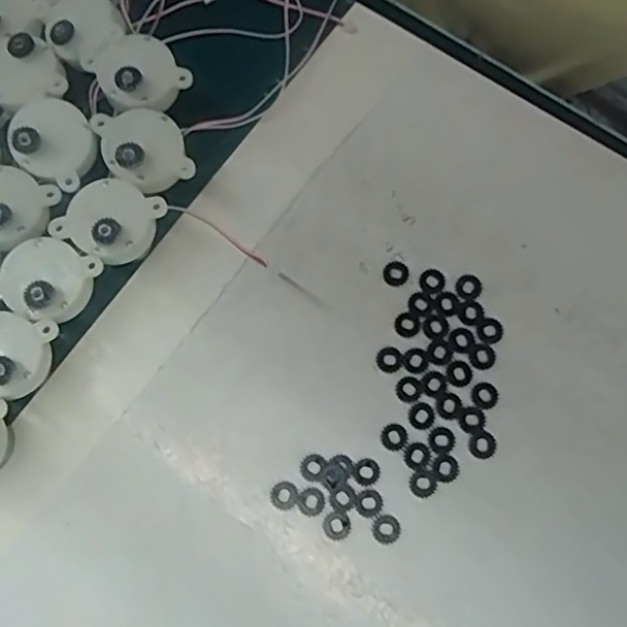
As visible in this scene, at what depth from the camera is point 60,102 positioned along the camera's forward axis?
0.842ft

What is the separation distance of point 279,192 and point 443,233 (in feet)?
0.24

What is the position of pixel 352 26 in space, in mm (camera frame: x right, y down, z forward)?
(18, -133, 293)

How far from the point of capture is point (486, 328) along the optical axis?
0.840ft

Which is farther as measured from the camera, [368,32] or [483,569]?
[368,32]

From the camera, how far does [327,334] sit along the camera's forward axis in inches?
10.20

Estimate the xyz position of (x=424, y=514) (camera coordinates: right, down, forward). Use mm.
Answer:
(42, 76, 239)

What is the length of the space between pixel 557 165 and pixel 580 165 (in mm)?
10

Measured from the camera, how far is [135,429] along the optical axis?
25.1 cm

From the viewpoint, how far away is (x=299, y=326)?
0.26m

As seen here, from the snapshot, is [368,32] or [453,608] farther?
[368,32]

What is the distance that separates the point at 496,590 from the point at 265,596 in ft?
0.28

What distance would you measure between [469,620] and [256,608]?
7.9 centimetres

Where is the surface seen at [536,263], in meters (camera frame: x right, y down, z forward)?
(0.092, -0.021, 0.261)

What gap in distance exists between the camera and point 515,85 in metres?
0.28

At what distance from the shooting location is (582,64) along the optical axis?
289mm

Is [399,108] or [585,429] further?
[399,108]

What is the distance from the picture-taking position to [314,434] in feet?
0.81

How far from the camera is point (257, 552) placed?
9.45 inches

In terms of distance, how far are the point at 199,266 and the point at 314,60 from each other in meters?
0.11

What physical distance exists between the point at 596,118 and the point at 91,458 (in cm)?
28.9
